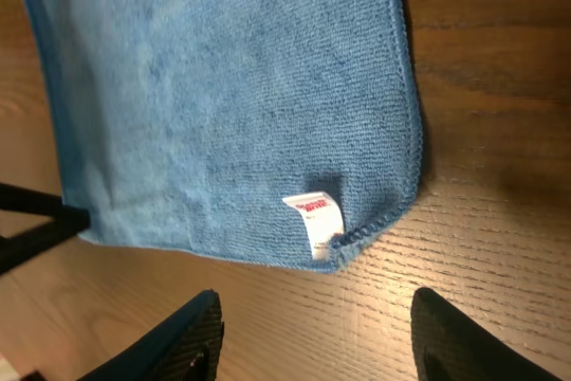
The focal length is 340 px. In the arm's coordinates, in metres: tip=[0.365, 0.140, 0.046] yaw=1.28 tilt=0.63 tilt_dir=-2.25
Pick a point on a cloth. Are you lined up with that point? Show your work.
Cloth: pixel (234, 105)
Spot straight below the gripper: (391, 249)
Error right in the image ≈ -0.088 m
Error up in the image ≈ 0.059 m
Image right, in the arm's axes = (cos(yaw), sin(yaw)) = (cos(1.28), sin(1.28)) = (0.287, 0.958)
Image up, in the arm's axes = (-sin(yaw), cos(yaw)) = (-0.958, 0.287)
Move = error right × image right + error up × image up = -0.088 × (0.287, 0.958) + 0.059 × (-0.958, 0.287) = (-0.082, -0.067) m
Target = tip + move = (0.365, 0.140) + (-0.082, -0.067) = (0.283, 0.073) m
Distance to move = √((-0.082)² + (-0.067)²) = 0.106 m
Lined up (within 0.02 m)? 0.106 ≥ 0.02, so no
